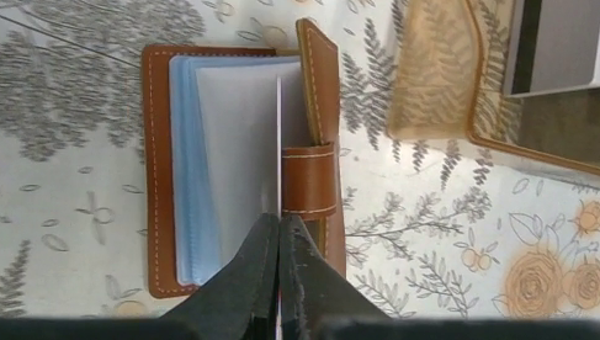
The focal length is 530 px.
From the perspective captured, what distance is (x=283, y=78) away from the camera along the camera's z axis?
20.8cm

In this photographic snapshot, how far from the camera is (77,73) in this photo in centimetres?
20.5

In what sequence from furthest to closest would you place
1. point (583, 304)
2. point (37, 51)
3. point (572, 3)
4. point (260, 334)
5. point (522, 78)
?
point (583, 304) > point (522, 78) > point (572, 3) > point (37, 51) > point (260, 334)

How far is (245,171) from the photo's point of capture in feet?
0.70

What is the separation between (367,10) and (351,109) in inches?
1.88

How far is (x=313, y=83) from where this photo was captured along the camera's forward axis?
0.616ft

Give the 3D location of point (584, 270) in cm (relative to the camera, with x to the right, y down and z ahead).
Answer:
(16.3, 5.8, 31.1)

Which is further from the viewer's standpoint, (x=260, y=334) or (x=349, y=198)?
(x=349, y=198)

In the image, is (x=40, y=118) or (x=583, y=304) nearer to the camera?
(x=40, y=118)

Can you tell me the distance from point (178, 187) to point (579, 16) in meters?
0.20

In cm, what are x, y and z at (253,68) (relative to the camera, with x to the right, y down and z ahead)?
(-1.9, -4.0, 21.0)

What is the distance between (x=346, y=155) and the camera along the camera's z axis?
251 mm

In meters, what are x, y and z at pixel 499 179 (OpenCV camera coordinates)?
(0.105, 0.005, 0.285)

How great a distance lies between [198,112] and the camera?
213 mm

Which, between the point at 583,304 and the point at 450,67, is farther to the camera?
the point at 583,304

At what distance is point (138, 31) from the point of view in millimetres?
213

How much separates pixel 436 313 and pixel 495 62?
13.4cm

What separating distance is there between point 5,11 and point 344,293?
178 mm

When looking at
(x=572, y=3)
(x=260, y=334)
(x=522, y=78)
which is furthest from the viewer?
(x=522, y=78)

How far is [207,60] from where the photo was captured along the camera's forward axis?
21.4cm

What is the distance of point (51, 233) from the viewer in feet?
0.67

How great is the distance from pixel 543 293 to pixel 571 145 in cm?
9.2

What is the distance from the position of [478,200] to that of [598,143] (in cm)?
6.5
